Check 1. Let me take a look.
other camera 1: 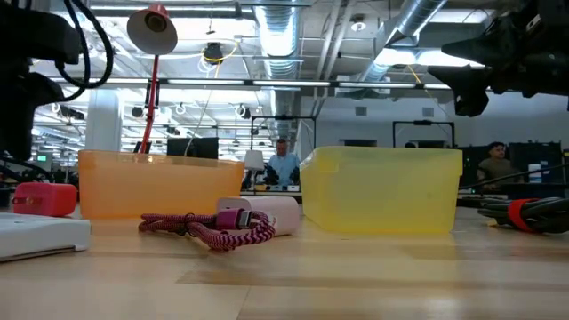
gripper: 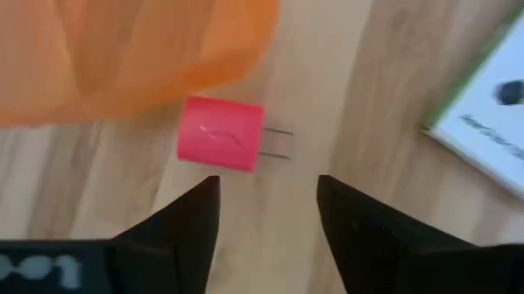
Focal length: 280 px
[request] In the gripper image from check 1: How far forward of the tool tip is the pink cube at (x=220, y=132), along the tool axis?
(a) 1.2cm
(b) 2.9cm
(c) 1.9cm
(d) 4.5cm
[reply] b
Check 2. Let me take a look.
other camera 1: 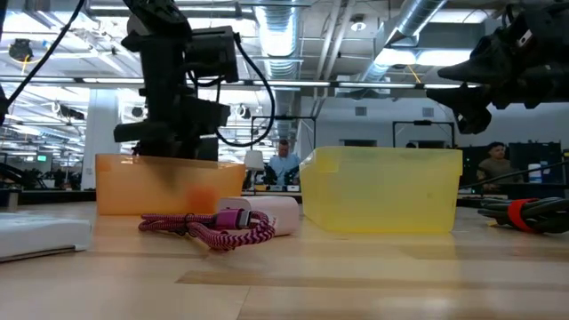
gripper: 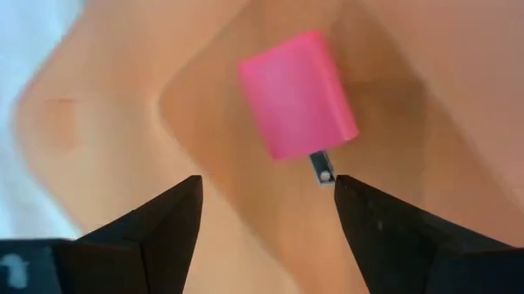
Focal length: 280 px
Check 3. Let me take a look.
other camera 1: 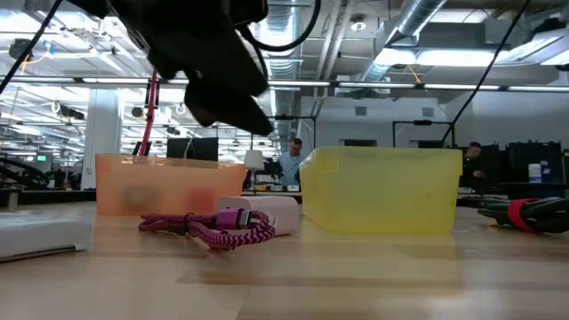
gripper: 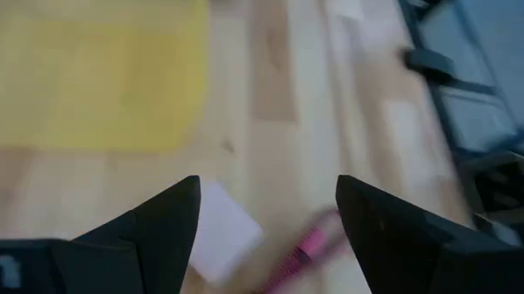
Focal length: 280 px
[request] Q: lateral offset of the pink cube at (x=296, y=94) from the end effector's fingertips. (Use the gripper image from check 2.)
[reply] 0.8cm right
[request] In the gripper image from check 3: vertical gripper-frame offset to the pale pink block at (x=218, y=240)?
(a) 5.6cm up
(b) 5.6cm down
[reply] b
